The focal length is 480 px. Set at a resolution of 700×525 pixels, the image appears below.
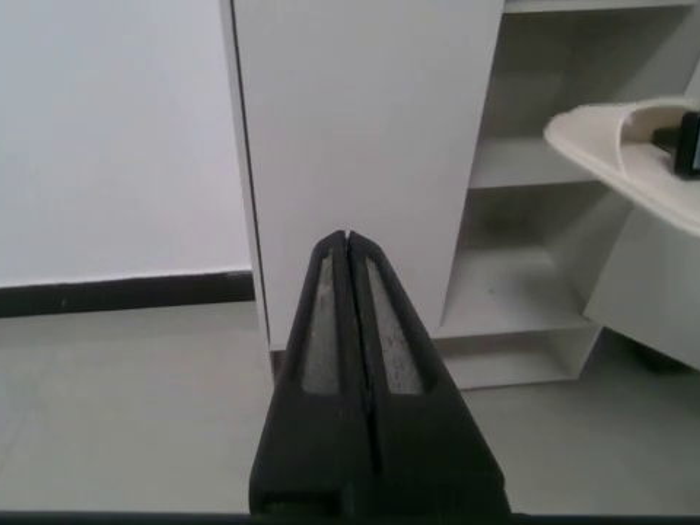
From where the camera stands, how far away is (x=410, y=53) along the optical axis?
0.376 meters

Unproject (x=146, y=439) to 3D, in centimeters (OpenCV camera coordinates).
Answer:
(-25.9, 22.5, 57.5)

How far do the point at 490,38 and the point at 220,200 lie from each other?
41.0 centimetres

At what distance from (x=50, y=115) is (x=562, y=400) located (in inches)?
30.04

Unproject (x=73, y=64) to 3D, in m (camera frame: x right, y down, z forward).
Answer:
(-0.327, -0.234, 0.531)

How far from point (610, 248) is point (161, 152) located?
55.5 cm

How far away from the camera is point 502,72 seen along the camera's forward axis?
2.045ft

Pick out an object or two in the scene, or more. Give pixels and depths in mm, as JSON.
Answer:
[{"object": "white slippers", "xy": [659, 161], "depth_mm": 310}]

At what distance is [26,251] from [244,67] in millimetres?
507

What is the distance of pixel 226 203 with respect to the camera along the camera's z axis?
660 millimetres

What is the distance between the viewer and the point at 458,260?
68.6 cm

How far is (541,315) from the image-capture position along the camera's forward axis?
61.5cm

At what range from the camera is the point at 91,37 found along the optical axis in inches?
20.44

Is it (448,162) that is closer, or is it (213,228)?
(448,162)

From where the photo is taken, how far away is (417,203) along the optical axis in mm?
460

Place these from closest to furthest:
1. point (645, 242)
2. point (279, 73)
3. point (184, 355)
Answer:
point (279, 73), point (645, 242), point (184, 355)

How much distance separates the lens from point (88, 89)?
54.8cm

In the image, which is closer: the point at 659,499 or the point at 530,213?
the point at 659,499
